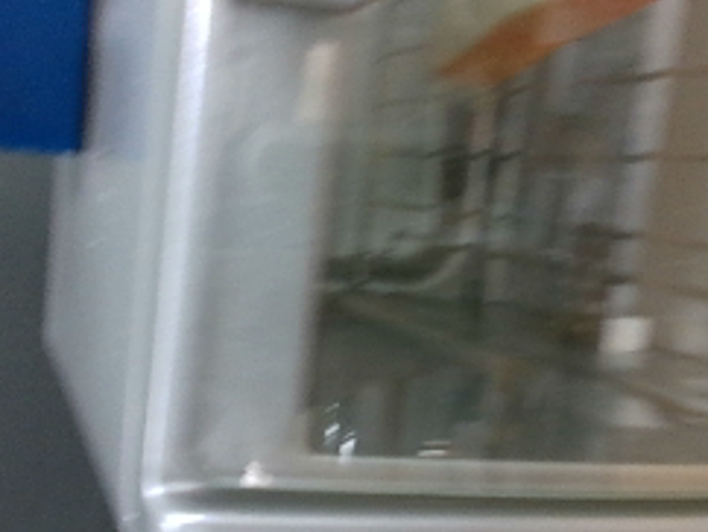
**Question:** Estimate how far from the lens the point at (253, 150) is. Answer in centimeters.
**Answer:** approximately 13.8 centimeters

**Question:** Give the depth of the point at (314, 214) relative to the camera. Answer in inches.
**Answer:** approximately 5.5 inches

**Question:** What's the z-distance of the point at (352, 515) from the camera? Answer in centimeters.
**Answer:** approximately 14.3 centimeters

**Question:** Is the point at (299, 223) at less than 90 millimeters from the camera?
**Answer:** no

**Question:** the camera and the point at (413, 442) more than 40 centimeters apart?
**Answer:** no

